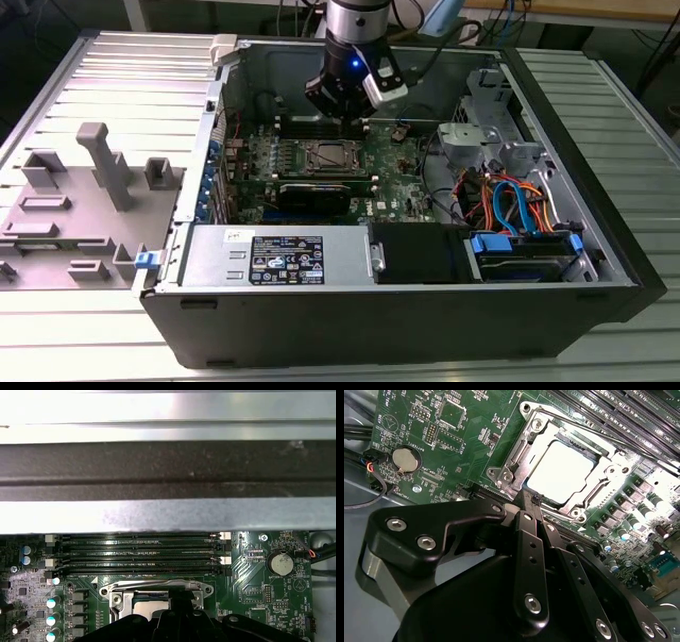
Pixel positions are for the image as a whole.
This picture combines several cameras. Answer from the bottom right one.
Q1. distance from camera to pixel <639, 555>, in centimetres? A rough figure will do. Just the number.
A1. 22

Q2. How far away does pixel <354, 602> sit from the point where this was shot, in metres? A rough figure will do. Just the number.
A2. 0.28

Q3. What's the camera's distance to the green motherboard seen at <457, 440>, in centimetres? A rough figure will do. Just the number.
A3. 16

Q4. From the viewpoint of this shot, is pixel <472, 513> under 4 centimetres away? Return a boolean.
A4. False

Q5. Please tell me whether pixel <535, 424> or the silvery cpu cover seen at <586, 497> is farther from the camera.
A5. silvery cpu cover seen at <586, 497>

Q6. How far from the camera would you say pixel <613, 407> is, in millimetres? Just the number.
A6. 142

